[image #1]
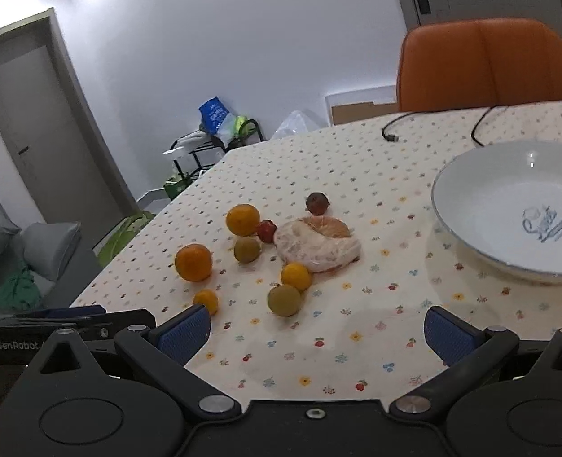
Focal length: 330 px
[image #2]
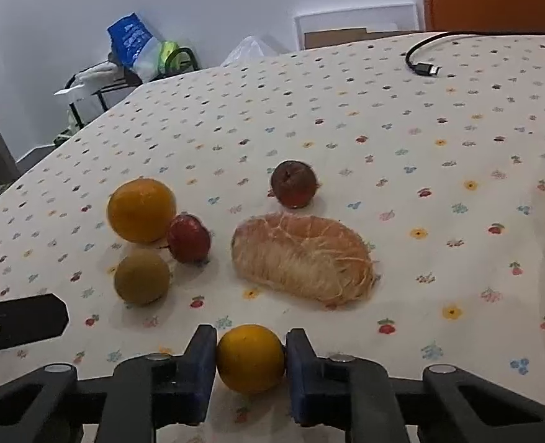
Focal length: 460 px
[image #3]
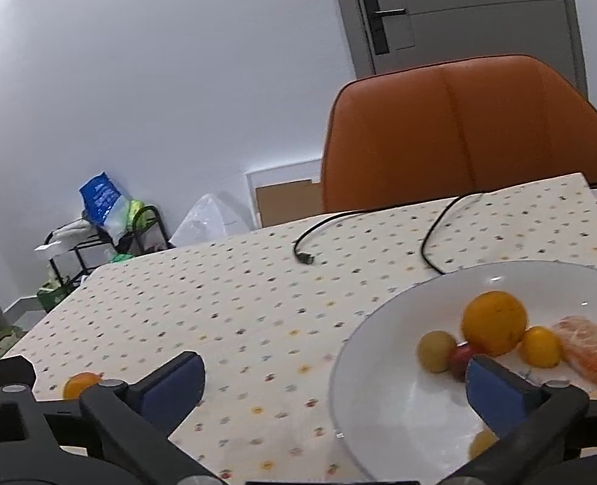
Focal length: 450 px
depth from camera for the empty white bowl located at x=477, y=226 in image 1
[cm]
25.6
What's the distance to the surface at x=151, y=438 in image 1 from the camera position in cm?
4.5
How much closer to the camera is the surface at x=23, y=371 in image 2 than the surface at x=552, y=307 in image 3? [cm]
7.0
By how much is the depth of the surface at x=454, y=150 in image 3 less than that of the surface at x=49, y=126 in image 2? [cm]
178.5
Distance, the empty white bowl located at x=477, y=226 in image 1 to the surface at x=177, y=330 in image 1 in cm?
25.6
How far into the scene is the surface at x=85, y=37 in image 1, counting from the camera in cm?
209.9
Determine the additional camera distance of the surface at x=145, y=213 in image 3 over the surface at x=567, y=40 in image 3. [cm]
60.0
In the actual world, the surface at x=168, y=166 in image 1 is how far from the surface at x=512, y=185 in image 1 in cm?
262.2
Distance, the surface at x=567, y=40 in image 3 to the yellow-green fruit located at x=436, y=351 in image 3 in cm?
164.9
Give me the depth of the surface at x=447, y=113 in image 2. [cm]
29.7
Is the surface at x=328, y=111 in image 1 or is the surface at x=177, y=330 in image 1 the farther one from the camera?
surface at x=328, y=111 in image 1
